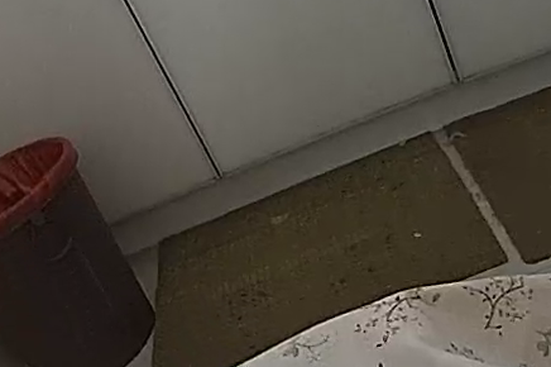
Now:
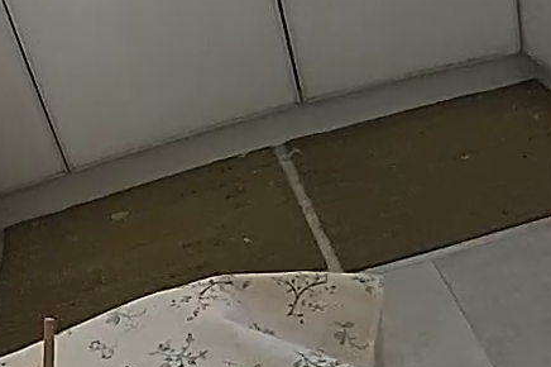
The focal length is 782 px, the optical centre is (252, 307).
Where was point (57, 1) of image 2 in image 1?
[185, 1]
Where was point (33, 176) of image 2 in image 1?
[182, 186]
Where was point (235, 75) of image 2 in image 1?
[384, 60]
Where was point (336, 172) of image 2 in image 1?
[502, 154]
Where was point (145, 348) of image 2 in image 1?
out of view
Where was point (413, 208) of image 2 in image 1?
out of view
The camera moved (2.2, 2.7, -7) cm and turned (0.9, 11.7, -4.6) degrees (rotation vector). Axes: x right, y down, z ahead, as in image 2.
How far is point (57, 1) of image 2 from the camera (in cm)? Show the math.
In image 1: (185, 1)
Lens distortion: too large to triangulate
Estimated depth: about 109.3 cm
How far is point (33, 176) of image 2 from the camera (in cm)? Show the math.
In image 1: (182, 186)
Lens distortion: too large to triangulate
Estimated depth: about 127.4 cm
